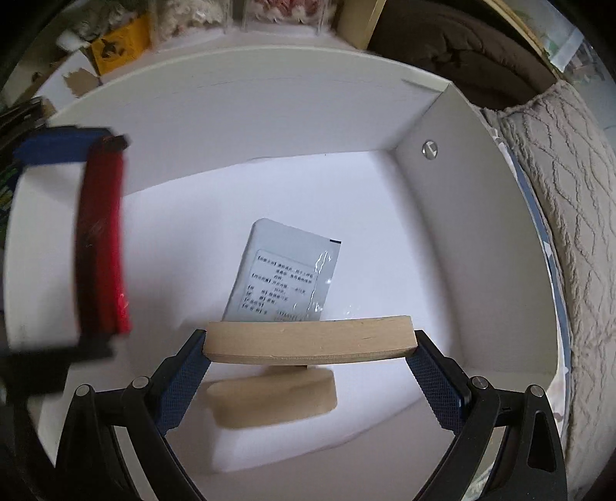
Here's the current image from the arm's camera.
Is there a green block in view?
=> No.
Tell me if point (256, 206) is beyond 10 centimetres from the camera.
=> Yes.
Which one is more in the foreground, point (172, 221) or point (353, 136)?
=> Point (172, 221).
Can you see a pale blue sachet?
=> Yes.
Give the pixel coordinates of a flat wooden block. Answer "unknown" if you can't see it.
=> (310, 339)
